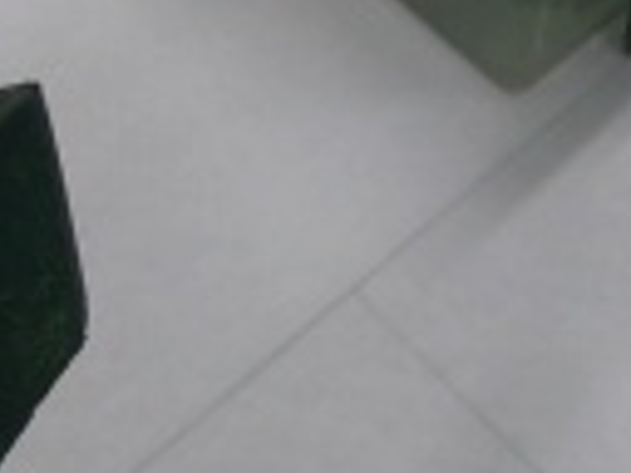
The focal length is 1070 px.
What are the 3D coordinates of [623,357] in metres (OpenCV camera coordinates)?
(0.054, 0.021, 0.182)

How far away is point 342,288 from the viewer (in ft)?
0.623

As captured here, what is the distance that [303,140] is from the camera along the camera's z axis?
204 mm

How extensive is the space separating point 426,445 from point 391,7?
0.091 m

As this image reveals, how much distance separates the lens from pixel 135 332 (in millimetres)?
188

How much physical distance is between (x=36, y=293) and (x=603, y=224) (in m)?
0.128

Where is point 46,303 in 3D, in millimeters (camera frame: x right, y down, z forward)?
(-21, 5, 92)

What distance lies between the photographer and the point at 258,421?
180mm

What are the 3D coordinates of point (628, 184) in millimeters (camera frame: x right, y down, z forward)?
(60, -10, 197)

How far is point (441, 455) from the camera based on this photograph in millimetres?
176

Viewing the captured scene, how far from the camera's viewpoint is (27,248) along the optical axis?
0.089 m

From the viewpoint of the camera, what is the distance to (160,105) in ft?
0.684

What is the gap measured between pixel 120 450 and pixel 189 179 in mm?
50

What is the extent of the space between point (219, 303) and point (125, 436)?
1.04 inches

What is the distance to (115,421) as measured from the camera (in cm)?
18.1

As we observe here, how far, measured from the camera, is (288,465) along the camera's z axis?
176mm
